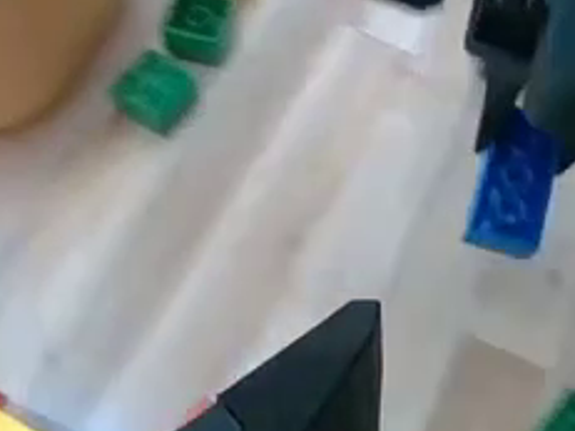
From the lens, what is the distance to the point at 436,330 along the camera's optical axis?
39.2cm

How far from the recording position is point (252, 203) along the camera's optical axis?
420 millimetres

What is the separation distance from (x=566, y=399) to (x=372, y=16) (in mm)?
249

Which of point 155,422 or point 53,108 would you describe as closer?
point 155,422

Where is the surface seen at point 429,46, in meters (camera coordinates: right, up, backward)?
(0.084, 0.100, -0.469)

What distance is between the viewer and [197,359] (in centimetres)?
38.4

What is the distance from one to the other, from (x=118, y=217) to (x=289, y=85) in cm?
11.7

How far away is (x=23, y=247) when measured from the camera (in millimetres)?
407

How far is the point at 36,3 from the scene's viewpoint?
36.4 centimetres

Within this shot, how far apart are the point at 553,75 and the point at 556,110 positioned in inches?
0.43

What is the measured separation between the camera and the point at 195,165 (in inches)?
16.89

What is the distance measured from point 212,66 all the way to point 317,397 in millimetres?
393

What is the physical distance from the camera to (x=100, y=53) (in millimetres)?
457

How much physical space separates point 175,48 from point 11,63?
0.314 feet

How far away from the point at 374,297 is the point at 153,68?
16.4 centimetres

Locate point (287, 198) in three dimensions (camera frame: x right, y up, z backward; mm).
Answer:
(2, 9, -422)

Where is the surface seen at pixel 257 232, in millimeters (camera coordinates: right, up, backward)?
(-13, -9, -413)

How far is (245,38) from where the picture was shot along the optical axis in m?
0.466

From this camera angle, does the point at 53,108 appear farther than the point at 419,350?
Yes

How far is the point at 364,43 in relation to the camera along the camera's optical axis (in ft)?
1.535

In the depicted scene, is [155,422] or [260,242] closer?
[155,422]
